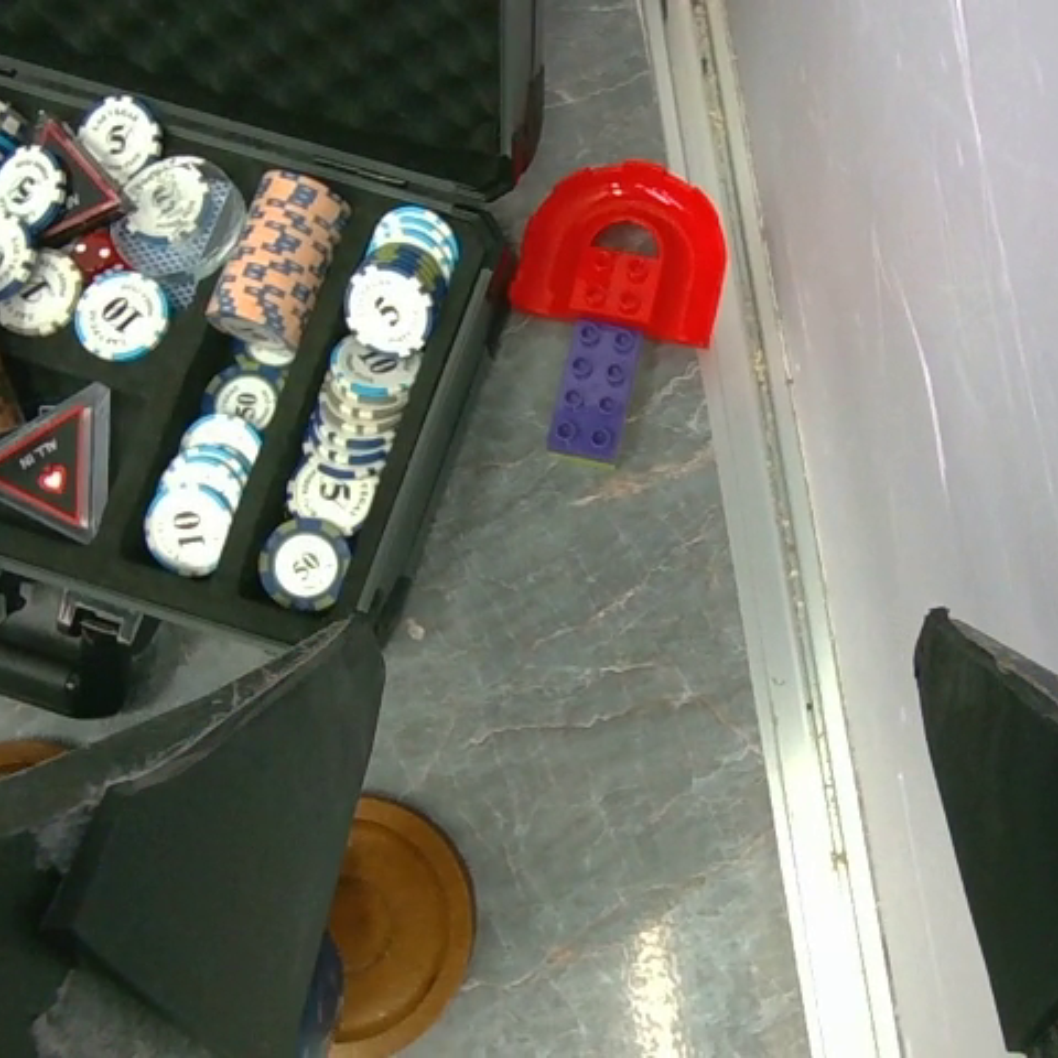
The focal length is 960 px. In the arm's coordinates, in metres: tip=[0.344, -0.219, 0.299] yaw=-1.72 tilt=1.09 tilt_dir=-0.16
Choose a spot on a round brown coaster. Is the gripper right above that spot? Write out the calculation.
Round brown coaster: pixel (404, 887)
Going straight down, the gripper lands at: (638, 700)
Error right in the picture ≈ -0.100 m
Error up in the picture ≈ -0.080 m
Picture right, in the arm's axes = (cos(yaw), sin(yaw)) = (cos(-1.72), sin(-1.72)) = (-0.149, -0.989)
Picture up, in the arm's axes = (-sin(yaw), cos(yaw)) = (0.989, -0.149)
Move = error right · picture right + error up · picture up = -0.100 · (-0.149, -0.989) + (-0.080) · (0.989, -0.149) = (-0.064, 0.111) m
Goal = tip + move = (0.344, -0.219) + (-0.064, 0.111) = (0.280, -0.108) m
Distance to move = √((-0.064)² + 0.111²) = 0.128 m
Lined up (within 0.02 m)? 0.128 ≥ 0.02, so no
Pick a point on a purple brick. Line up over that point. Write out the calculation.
Purple brick: pixel (605, 347)
Going straight down, the gripper lands at: (638, 700)
Error right in the picture ≈ -0.016 m
Error up in the picture ≈ 0.161 m
Picture right, in the arm's axes = (cos(yaw), sin(yaw)) = (cos(-1.72), sin(-1.72)) = (-0.149, -0.989)
Picture up, in the arm's axes = (-sin(yaw), cos(yaw)) = (0.989, -0.149)
Move = error right · picture right + error up · picture up = -0.016 · (-0.149, -0.989) + 0.161 · (0.989, -0.149) = (0.162, -0.008) m
Goal = tip + move = (0.344, -0.219) + (0.162, -0.008) = (0.506, -0.227) m
Distance to move = √(0.162² + (-0.008)²) = 0.162 m
Lined up to begin with (within 0.02 m)? 0.162 ≥ 0.02, so no
